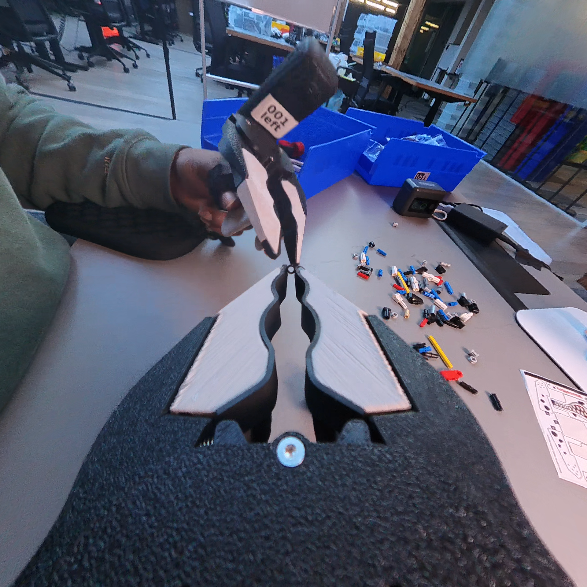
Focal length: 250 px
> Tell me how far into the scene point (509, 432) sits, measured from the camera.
0.8 feet
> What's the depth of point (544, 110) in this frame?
11.5 feet
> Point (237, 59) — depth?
8.2 feet
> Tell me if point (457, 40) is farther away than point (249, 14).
Yes
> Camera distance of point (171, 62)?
13.4 feet
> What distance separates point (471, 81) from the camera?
14.5 feet
